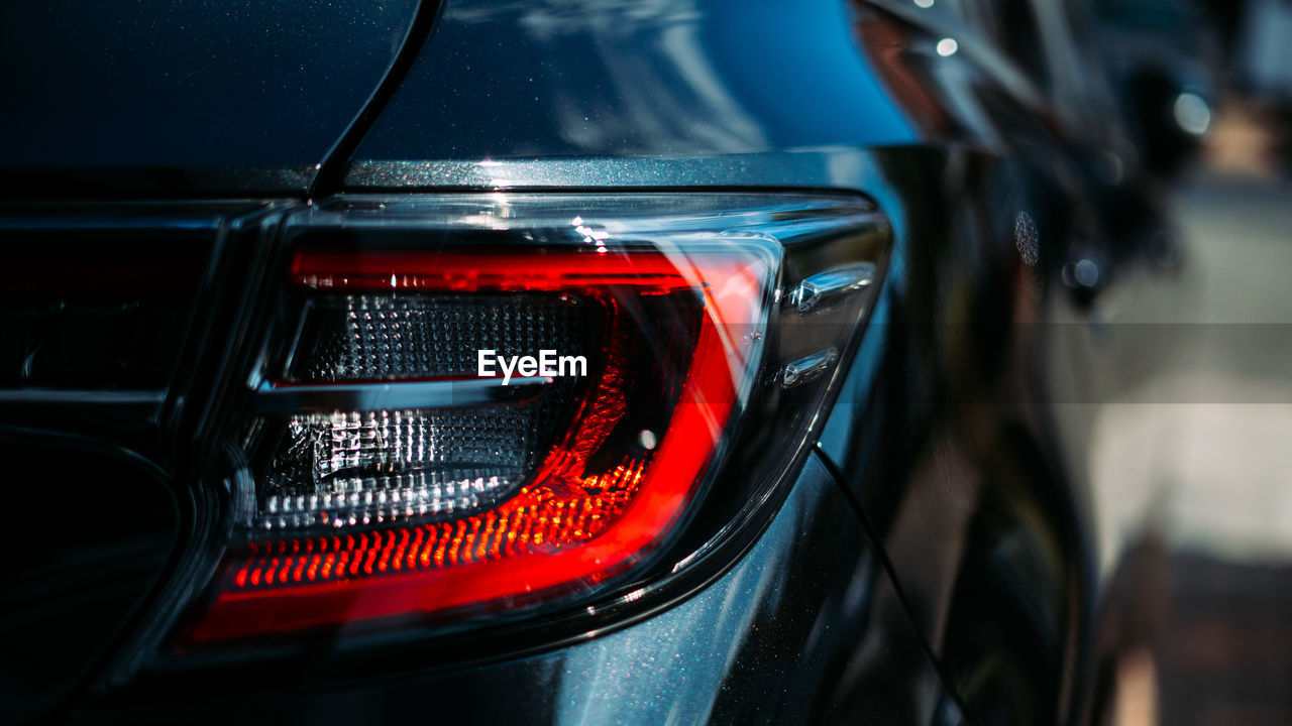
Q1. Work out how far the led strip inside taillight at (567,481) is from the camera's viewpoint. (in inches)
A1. 30.8 in

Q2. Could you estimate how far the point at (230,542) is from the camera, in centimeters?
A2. 76.0 cm

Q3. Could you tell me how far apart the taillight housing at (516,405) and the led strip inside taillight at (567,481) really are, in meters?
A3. 0.047 m

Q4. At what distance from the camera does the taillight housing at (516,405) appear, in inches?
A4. 30.2 in

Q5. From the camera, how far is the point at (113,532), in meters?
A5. 0.758 m

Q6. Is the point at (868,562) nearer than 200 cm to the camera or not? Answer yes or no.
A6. yes

